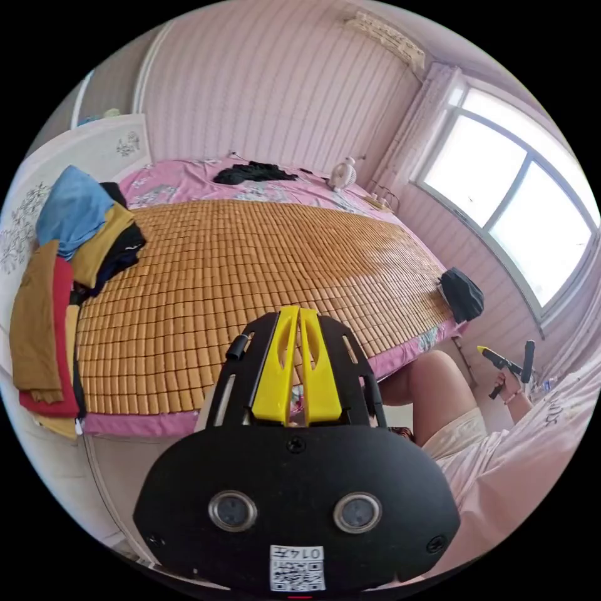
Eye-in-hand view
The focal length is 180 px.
Along the viewing direction, how far away is the point at (x=441, y=189) (centimetres)? Round it. Just the number.
Answer:
158
I'd like to know which is nearer the camera: the point at (x=291, y=149) or the point at (x=374, y=241).
Answer:
point at (x=374, y=241)
Is the point at (x=419, y=392) more distant from the camera than 25 centimetres? Answer yes or no.
Answer:
Yes.
